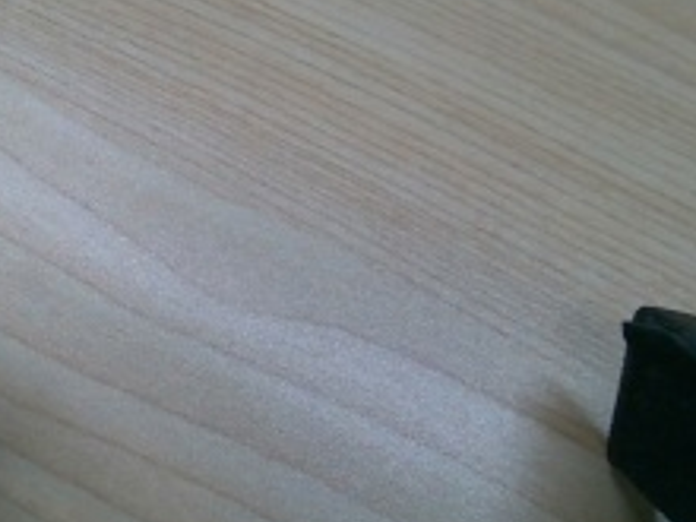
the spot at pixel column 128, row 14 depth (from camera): 0.13 metres
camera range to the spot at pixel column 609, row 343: 0.11 metres
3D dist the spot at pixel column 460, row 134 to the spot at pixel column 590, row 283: 0.03 metres
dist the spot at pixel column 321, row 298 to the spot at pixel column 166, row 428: 0.03 metres
